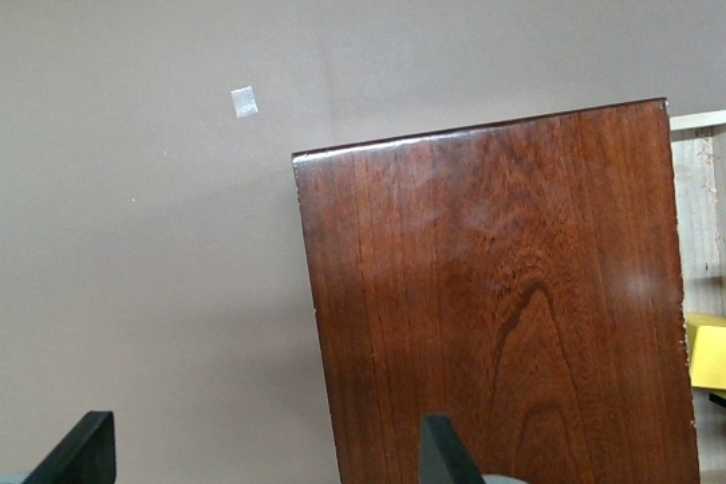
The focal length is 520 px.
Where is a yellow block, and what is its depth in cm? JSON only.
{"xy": [706, 330], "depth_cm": 39.5}
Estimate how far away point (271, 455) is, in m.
0.598
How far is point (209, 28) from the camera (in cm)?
55.6
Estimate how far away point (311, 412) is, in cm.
59.1
